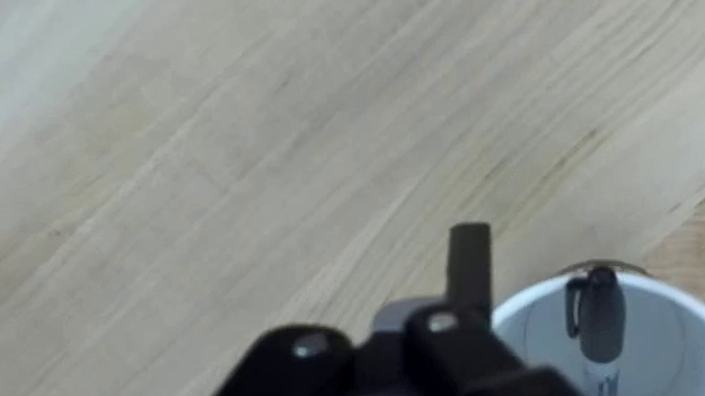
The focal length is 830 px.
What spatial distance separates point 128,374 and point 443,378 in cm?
29.3

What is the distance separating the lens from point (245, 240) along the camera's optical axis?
0.354 metres

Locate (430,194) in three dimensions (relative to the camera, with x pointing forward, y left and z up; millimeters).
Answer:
(329, -31, 1)

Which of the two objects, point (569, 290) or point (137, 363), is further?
point (137, 363)

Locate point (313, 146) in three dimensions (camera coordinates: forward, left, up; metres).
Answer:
(0.342, 0.015, 0.021)

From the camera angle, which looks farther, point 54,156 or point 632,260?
point 54,156

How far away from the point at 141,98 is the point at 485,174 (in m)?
0.147

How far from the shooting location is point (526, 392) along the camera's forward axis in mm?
96

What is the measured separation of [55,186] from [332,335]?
0.285 meters

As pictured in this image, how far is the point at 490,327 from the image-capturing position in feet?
0.398

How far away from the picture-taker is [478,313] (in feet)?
0.413

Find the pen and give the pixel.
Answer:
(602, 324)

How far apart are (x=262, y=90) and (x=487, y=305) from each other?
0.763 feet

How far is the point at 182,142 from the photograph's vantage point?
35.9cm

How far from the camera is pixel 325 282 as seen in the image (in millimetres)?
345

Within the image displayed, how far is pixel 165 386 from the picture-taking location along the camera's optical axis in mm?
371

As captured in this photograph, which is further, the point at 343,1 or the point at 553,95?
the point at 343,1

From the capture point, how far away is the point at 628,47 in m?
0.301
